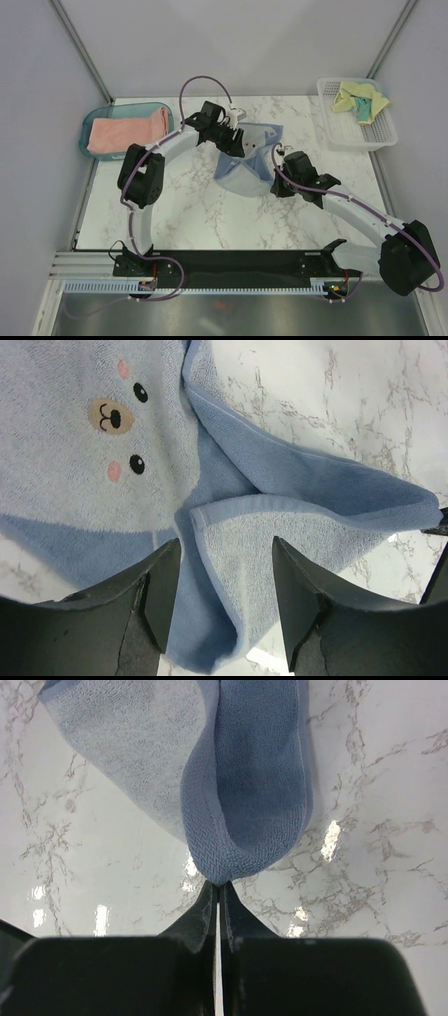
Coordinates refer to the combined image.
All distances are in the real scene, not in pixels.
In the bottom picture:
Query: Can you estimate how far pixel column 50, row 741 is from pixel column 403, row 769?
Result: About 29.4 cm, straight-line.
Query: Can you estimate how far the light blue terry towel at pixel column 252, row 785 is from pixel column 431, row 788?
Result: About 11.6 cm, straight-line.
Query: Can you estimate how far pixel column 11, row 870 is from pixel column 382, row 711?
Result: About 38.4 cm, straight-line.
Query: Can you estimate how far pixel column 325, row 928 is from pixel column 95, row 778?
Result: About 23.7 cm, straight-line.
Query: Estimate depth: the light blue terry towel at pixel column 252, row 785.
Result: I'd say 19.0 cm.
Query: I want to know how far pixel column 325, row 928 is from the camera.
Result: It's about 21.5 cm away.
